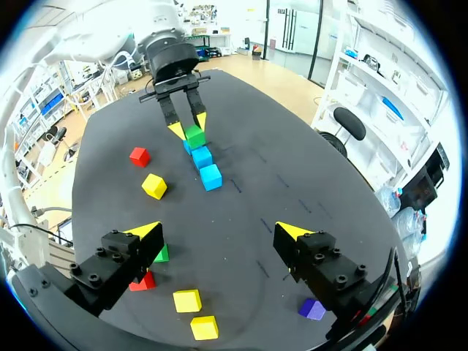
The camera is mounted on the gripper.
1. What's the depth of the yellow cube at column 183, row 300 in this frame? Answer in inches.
About 5.4 in from the camera.
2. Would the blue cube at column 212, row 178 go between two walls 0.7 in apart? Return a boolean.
false
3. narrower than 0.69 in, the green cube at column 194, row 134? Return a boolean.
false
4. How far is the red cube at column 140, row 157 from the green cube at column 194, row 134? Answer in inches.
approx 5.0 in
